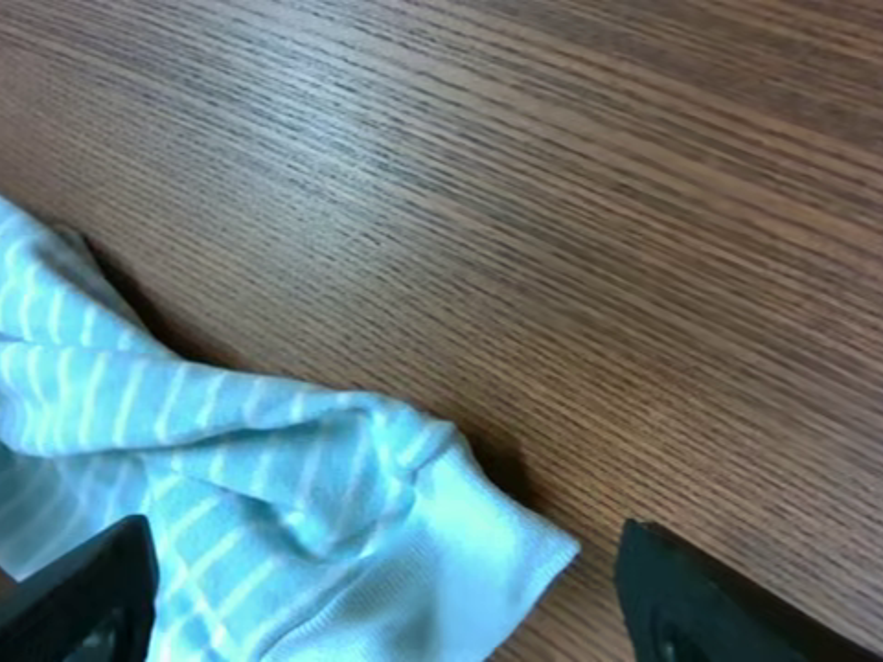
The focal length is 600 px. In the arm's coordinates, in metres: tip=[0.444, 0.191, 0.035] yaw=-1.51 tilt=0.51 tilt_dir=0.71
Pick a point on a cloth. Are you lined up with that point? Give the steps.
Cloth: pixel (346, 550)
Going straight down, the gripper lands at: (446, 495)
Offset right in the picture: about -0.022 m
Offset up in the picture: about -0.015 m
Picture right, in the arm's axes = (cos(yaw), sin(yaw)) = (cos(-1.51), sin(-1.51)) = (0.061, -0.998)
Picture up, in the arm's axes = (-sin(yaw), cos(yaw)) = (0.998, 0.061)
Move = offset right * picture right + offset up * picture up = -0.022 * (0.061, -0.998) + (-0.015) * (0.998, 0.061) = (-0.016, 0.021) m
Goal = tip + move = (0.444, 0.191) + (-0.016, 0.021) = (0.428, 0.212) m
Length of the move = sqrt((-0.016)^2 + 0.021^2) = 0.026 m
Lined up (within 0.02 m)? 0.026 >= 0.02, so no
